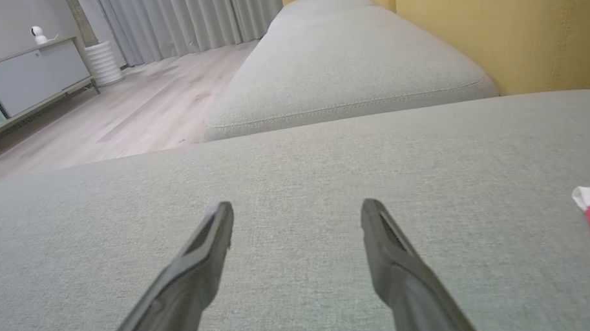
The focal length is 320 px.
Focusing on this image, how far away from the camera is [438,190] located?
241 millimetres

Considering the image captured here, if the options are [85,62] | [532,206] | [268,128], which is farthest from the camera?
[85,62]

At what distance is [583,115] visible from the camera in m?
0.31

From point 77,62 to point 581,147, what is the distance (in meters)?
3.19

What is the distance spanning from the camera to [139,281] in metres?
0.21

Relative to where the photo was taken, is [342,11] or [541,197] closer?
[541,197]

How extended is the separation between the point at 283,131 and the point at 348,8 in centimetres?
116.3

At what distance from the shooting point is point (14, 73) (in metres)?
2.02

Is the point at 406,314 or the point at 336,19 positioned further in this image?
the point at 336,19

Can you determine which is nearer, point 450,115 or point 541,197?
point 541,197

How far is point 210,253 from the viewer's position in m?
0.08

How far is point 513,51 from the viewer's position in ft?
1.72

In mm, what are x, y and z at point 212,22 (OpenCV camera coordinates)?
(-892, -1544, 3504)

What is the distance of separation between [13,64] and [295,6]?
72.87 inches

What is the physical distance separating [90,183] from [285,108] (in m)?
0.33

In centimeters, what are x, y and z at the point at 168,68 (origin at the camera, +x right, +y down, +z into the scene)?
(-123.6, -94.4, 314.5)

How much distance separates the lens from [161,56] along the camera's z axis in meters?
3.72

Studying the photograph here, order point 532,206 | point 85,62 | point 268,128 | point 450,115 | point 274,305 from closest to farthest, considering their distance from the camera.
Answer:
1. point 274,305
2. point 532,206
3. point 450,115
4. point 268,128
5. point 85,62

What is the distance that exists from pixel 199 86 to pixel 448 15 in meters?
1.85

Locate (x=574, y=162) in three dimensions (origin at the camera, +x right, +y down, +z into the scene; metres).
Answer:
(0.217, -0.002, 0.243)

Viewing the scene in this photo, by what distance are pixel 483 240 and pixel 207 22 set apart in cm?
382.8

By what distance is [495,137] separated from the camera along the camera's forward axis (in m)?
0.29

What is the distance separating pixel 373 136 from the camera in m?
0.34
